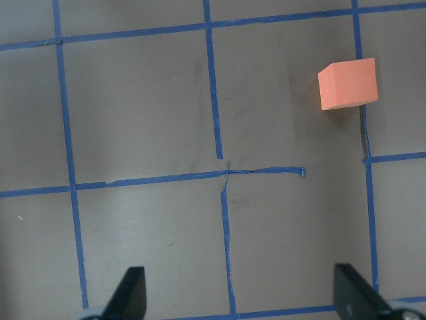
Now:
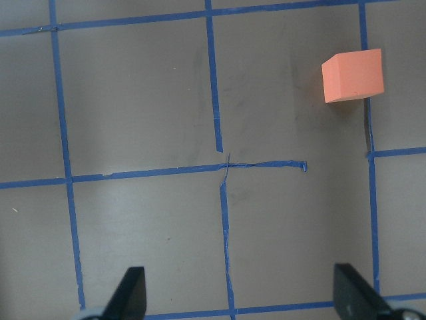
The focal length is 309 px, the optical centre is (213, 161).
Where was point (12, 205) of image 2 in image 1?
[18, 213]
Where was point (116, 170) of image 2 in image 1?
[119, 177]
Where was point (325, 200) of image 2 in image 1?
[324, 205]
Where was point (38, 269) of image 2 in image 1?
[43, 275]
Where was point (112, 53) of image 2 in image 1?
[115, 65]
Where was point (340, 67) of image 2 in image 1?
[335, 76]
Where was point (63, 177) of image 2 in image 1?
[67, 184]
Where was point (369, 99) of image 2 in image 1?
[364, 106]
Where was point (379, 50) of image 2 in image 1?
[372, 59]
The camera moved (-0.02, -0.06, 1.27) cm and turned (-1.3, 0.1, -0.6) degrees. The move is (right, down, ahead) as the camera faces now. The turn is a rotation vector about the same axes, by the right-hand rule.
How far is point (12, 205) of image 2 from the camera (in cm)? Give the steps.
In image 1: (18, 213)
Lens distortion: small
Without the rotation = (18, 213) rotated by (1.3, -0.1, 0.6) degrees = (17, 204)
Shift in x = 17 - 12 = 5 px, too small to triangulate
Depth ≈ 49.8 cm
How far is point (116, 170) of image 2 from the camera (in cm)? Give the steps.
In image 1: (119, 177)
Lens distortion: small
Without the rotation = (119, 177) rotated by (1.3, -0.1, 0.6) degrees = (118, 169)
Shift in x = 118 - 116 = 2 px, too small to triangulate
Depth ≈ 49.3 cm
